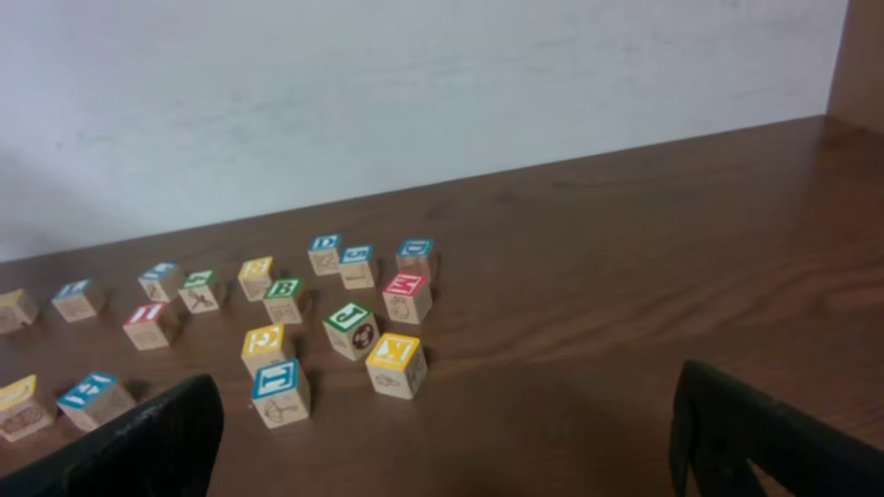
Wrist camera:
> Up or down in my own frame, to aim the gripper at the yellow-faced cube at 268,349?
down
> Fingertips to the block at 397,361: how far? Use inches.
~8.3 in
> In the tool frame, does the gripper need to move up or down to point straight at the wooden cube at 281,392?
down
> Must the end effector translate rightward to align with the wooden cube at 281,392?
no
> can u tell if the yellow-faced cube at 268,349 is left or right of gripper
left
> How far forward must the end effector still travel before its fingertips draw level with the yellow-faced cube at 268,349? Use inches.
~7.8 in
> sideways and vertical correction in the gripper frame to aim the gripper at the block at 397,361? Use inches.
left: 1.1 in, down: 4.9 in
